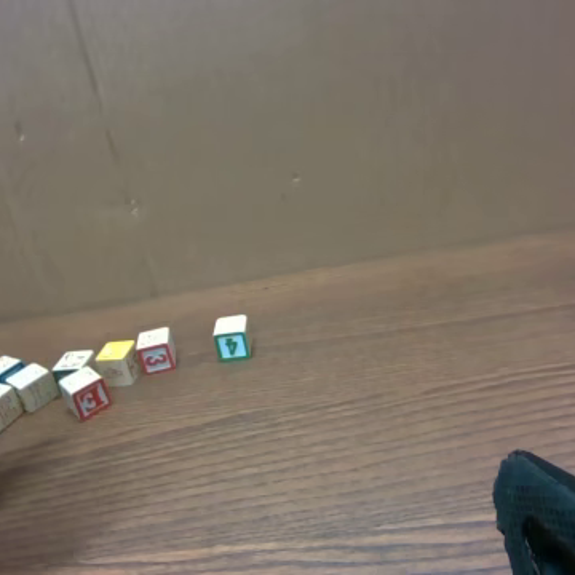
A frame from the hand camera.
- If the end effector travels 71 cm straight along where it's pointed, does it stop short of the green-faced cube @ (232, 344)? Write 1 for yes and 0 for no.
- 0
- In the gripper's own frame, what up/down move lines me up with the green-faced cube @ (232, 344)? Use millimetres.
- For the arm to point straight at the green-faced cube @ (232, 344), its up/down shift in gripper coordinates is 175 mm down.
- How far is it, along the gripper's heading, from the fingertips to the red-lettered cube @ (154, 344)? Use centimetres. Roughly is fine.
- Looks like 34 cm.
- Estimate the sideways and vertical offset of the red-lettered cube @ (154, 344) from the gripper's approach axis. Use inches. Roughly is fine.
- Move the gripper 3 in left and 7 in down.
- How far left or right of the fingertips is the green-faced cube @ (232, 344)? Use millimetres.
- Looks like 17 mm left.
